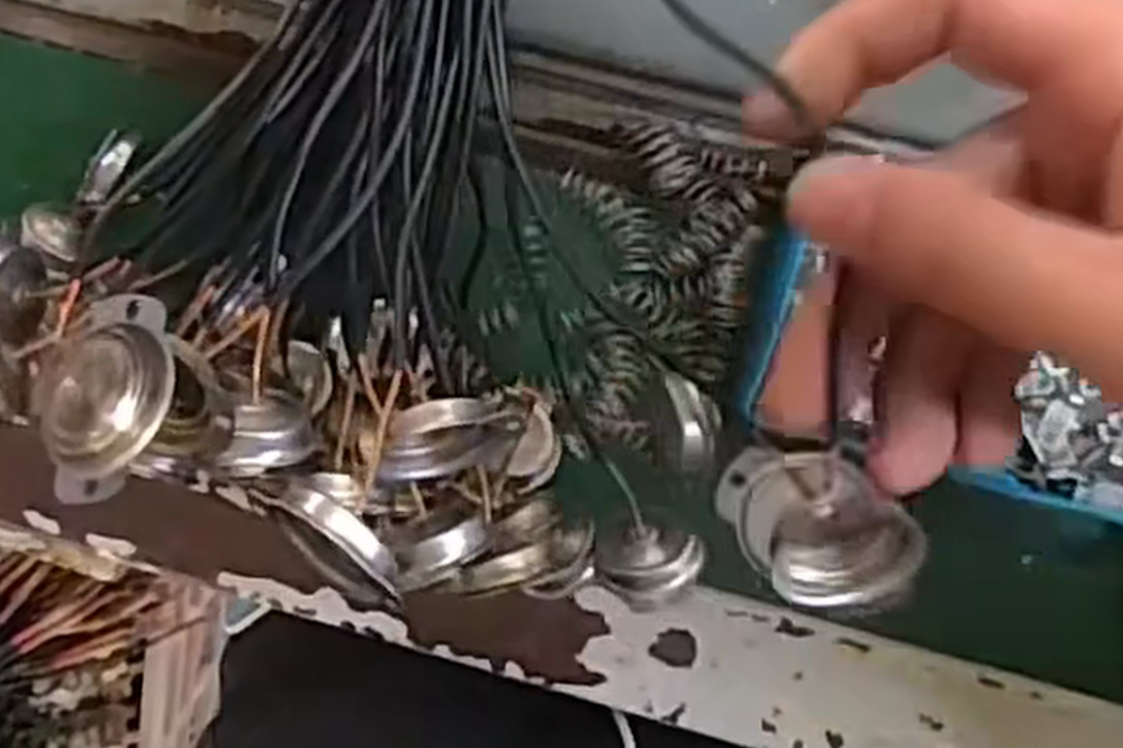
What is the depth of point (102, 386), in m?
0.199
